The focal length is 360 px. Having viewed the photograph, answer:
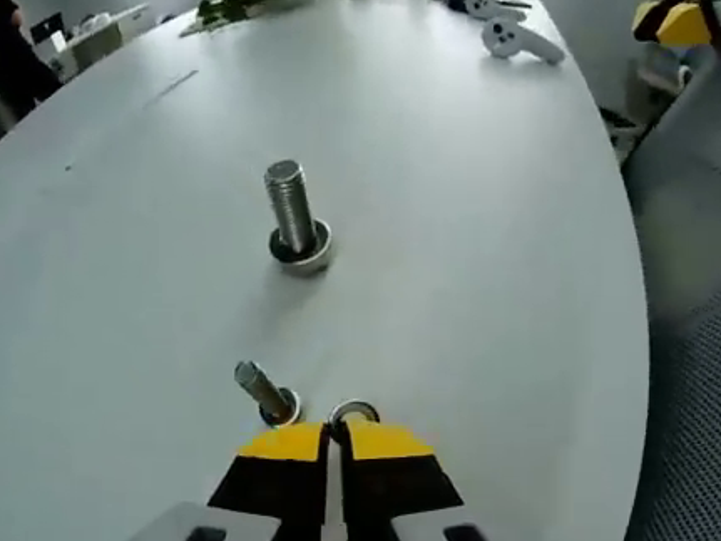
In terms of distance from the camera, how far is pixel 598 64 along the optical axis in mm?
1615

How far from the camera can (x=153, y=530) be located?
0.149 ft

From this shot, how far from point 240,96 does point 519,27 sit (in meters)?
0.412

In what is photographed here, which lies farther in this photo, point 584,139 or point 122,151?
point 122,151

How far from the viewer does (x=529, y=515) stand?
4.91 inches

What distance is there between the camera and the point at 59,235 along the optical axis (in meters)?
0.248

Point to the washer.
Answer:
(353,407)

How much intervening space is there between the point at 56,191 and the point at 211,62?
12.92 inches

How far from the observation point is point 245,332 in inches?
7.45

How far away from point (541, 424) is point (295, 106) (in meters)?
0.351

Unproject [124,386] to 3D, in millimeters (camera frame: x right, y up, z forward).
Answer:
(-138, -70, 168)

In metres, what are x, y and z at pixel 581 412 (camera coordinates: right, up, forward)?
(0.120, -0.075, 0.152)

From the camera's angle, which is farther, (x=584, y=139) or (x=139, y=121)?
(x=139, y=121)

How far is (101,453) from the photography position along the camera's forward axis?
0.142m

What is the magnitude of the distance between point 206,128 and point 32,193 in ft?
0.880

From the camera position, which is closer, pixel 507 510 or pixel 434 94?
pixel 507 510

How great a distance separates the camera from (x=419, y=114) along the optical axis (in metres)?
0.318

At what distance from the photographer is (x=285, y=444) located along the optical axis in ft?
0.292
